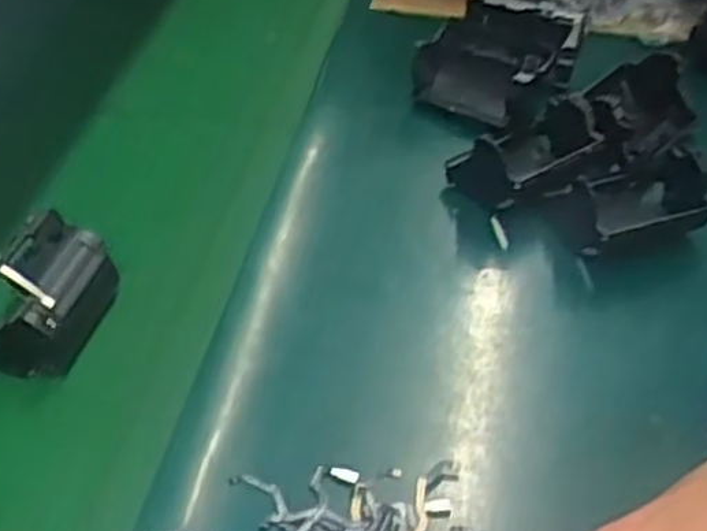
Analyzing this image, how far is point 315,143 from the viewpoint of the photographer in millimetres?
546

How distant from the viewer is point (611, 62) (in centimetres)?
64.4

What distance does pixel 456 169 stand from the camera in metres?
0.522

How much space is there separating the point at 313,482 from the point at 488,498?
70 millimetres

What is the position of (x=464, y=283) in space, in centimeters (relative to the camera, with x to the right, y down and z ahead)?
(5.4, 0.9, 46.7)

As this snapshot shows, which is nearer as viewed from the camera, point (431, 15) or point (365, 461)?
point (365, 461)

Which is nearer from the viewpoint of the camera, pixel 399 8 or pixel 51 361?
pixel 51 361

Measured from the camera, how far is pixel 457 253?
0.490 meters

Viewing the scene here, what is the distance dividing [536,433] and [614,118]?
0.201 m

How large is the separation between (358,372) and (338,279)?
63 mm

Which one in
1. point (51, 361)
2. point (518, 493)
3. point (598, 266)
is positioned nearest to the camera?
point (518, 493)

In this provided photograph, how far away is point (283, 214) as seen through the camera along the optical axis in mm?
503

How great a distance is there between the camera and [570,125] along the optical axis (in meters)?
0.512

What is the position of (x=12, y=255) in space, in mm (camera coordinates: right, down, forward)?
(-157, -5, 423)

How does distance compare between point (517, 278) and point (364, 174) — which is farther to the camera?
point (364, 174)

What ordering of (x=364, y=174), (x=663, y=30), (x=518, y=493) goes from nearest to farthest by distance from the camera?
(x=518, y=493) < (x=364, y=174) < (x=663, y=30)

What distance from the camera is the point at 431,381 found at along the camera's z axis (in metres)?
0.415

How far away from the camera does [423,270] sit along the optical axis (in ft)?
1.573

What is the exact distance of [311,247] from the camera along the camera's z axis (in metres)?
0.480

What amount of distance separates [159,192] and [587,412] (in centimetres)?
28.5

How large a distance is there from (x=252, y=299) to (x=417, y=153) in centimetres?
15.4

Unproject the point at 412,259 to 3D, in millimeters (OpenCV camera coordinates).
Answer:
(30, -3, 484)
